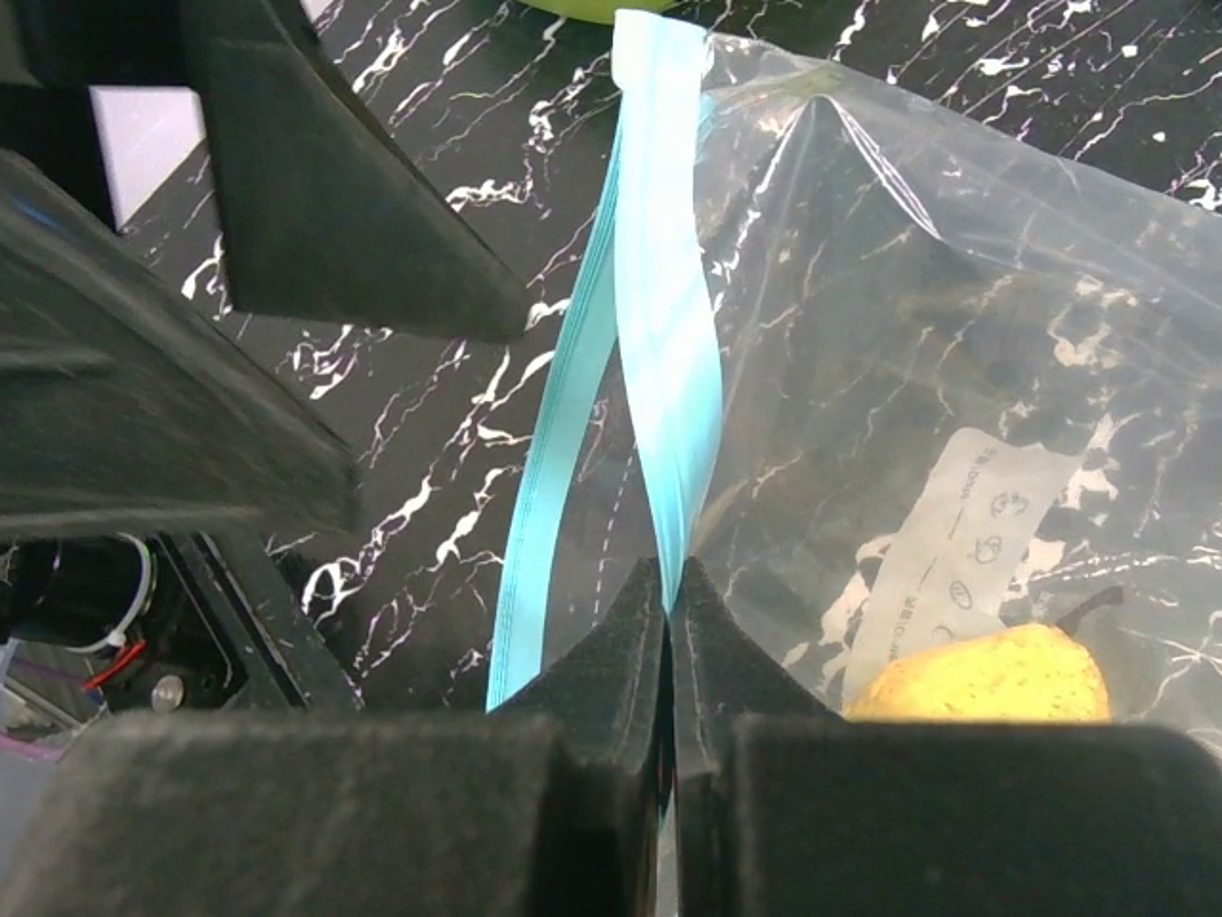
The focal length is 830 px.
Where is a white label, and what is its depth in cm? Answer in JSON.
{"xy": [995, 486], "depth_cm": 31.7}
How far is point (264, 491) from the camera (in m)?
0.11
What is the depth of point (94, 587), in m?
0.41
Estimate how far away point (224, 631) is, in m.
0.42
